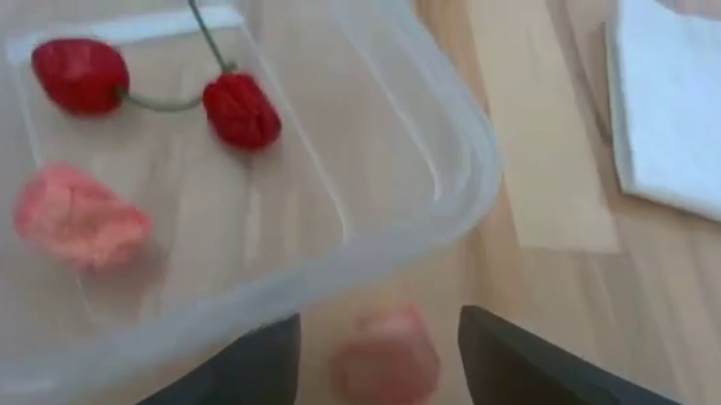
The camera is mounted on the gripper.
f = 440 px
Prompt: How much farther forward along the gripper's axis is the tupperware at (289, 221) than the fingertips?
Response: About 3.6cm.

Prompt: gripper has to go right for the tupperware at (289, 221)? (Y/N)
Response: N.

